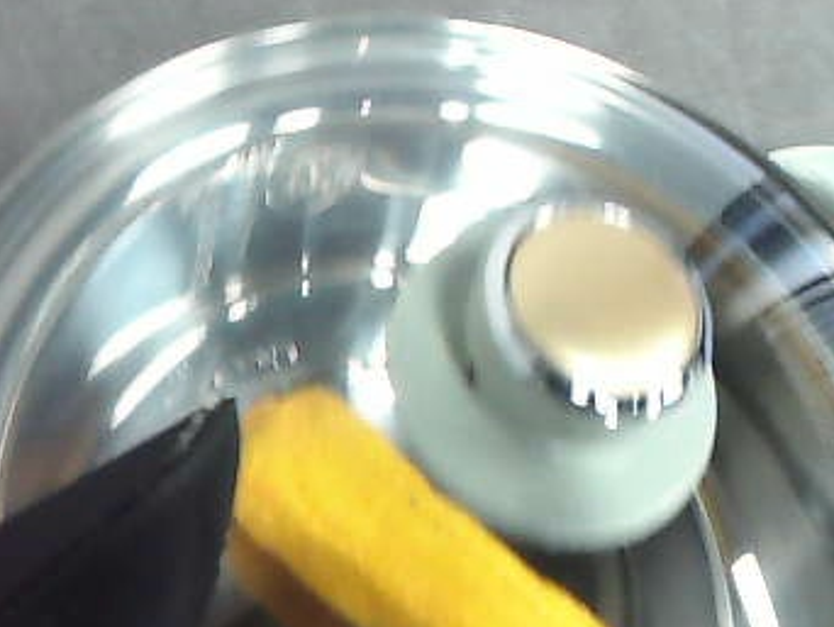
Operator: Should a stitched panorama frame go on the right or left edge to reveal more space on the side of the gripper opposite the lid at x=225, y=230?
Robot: right
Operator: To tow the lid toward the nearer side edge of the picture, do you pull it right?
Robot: no
